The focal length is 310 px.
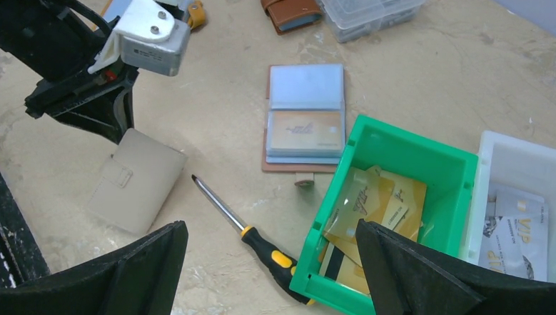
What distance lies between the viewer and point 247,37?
1.543 ft

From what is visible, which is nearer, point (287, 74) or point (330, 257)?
point (330, 257)

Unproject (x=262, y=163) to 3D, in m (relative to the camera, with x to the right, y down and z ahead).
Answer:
(-0.020, 0.007, 0.385)

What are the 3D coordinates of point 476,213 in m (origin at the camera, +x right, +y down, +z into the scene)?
(0.174, 0.049, 0.270)

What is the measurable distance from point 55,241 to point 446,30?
1.954 feet

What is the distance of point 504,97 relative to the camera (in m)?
0.405

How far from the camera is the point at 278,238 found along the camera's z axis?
35.0 centimetres

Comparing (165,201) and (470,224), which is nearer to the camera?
(470,224)

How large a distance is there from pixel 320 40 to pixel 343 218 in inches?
10.55

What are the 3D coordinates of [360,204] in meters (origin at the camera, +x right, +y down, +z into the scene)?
(0.092, 0.053, 0.347)

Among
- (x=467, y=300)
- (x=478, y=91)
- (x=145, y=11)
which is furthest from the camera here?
(x=478, y=91)

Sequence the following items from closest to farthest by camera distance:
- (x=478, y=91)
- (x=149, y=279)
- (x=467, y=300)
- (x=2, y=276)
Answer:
(x=467, y=300) < (x=149, y=279) < (x=2, y=276) < (x=478, y=91)

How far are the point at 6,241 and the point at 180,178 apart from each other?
0.224 metres

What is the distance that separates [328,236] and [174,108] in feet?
0.872

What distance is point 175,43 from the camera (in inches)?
8.74

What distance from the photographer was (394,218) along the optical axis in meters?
0.339

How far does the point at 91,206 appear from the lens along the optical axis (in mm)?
350

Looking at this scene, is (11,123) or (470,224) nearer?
(470,224)

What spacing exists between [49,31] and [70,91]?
0.148 feet

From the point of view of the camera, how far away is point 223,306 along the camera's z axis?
1.070ft

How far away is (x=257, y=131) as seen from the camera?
1.331 ft

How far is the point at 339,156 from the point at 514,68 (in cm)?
28.1

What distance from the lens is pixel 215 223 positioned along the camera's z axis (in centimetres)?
36.2
